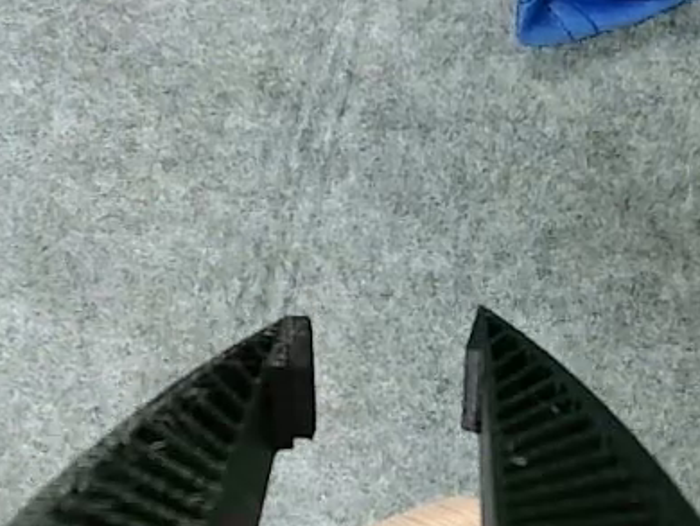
What's the distance from my viewpoint to pixel [42, 385]? Use a full sentence.
The photo places pixel [42, 385] at a depth of 9.6 in.
How far is pixel [42, 385] located from pixel [271, 79]? Use a full sentence.
Between pixel [42, 385] and pixel [271, 79], the distance is 4.4 in.
Could you estimate how far pixel [271, 79] is from the camera? Use a full sentence.
The depth of pixel [271, 79] is 8.7 in.
What's the distance between pixel [323, 74] and pixel [336, 390]? Use a full sentence.
The actual distance between pixel [323, 74] and pixel [336, 390] is close to 3.4 in.
Estimate how far from the lens pixel [323, 74] is. Use a full sentence.
Measured from the camera, pixel [323, 74] is 8.6 in away.
In the actual world, pixel [153, 146] is how far from pixel [15, 119]? Use a full sentence.
Taking depth into account, pixel [153, 146] and pixel [15, 119] are 1.7 in apart.
